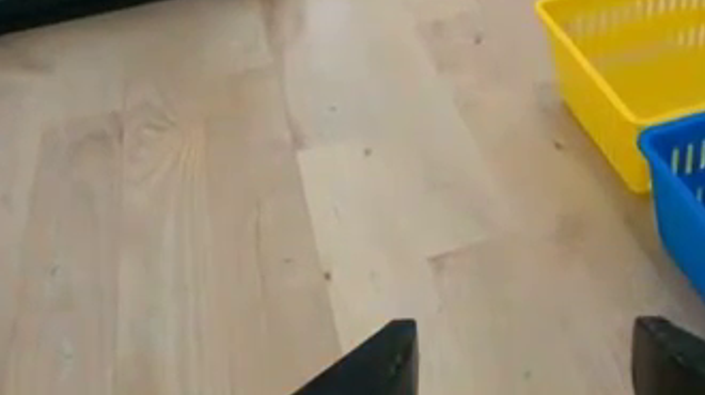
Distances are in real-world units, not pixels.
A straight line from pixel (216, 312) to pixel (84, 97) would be 211 mm long.
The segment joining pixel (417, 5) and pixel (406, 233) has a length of 210 mm.
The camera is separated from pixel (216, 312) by 317 mm.
